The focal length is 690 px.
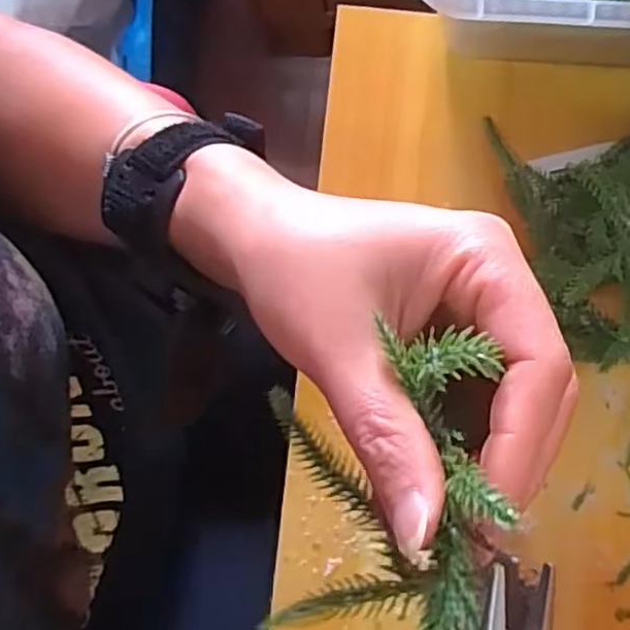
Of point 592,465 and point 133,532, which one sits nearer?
point 592,465

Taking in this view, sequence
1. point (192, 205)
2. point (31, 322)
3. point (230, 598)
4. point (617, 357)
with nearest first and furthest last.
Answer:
1. point (192, 205)
2. point (31, 322)
3. point (617, 357)
4. point (230, 598)

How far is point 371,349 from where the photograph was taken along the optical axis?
17.3 cm

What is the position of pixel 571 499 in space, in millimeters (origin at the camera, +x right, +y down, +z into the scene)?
(137, 98, 365)

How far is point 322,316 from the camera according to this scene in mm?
177

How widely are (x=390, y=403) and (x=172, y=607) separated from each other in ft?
1.09

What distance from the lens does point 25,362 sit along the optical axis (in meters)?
0.24

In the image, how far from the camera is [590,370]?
1.203 ft

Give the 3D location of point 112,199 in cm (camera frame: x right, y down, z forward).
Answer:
(-6.9, -4.0, 24.1)

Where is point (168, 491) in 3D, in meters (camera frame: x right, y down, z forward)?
(-0.088, 0.107, 0.445)

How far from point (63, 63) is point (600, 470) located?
32.8 centimetres

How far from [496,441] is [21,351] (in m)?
0.16

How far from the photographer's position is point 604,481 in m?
0.36

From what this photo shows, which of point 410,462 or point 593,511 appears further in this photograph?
point 593,511

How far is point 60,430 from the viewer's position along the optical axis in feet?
0.84

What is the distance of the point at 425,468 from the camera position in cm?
16.0

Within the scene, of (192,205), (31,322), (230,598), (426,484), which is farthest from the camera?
(230,598)

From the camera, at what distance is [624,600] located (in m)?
0.36

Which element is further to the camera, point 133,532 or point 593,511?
point 133,532

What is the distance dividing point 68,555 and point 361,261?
20.8 centimetres

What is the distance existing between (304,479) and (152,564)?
0.14m

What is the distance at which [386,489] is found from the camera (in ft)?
0.53

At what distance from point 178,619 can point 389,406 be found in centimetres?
33.0
